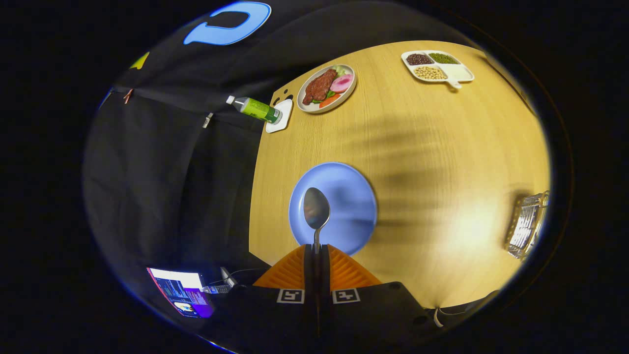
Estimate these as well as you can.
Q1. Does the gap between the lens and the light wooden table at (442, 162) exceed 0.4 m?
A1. no

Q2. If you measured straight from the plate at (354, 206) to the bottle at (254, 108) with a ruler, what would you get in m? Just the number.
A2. 0.457

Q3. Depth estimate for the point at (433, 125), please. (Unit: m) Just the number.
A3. 0.210

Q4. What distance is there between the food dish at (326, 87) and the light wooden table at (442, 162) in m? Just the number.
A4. 0.362

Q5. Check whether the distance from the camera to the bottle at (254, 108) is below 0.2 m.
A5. no

